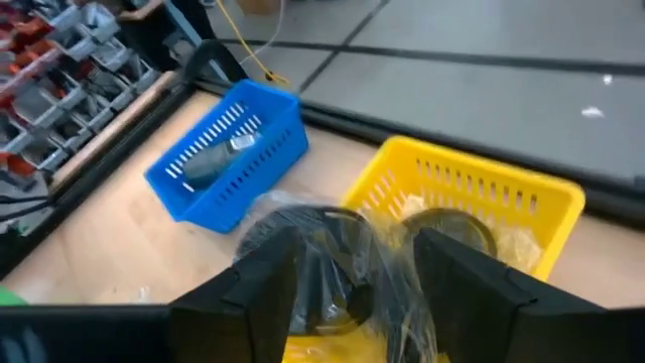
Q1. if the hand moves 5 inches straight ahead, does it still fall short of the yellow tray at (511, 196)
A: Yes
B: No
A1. B

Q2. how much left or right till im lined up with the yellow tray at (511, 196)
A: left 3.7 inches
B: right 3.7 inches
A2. B

